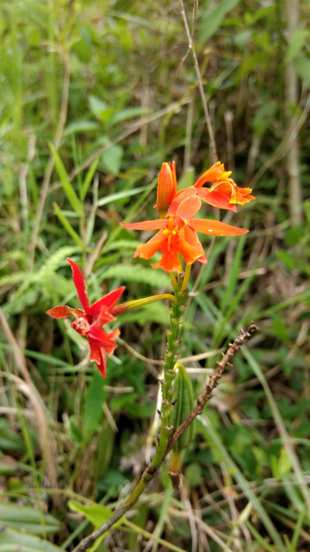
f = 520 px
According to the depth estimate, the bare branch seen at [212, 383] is 17.2 centimeters from the camera.
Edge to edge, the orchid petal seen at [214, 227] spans 0.5 centimeters.
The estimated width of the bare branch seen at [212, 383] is 0.3 centimeters.
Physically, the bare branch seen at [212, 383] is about 5.3 centimeters in length.
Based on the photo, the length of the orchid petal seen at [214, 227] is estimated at 1.9 centimeters.
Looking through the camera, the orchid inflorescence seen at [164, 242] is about 15.6 centimeters away.
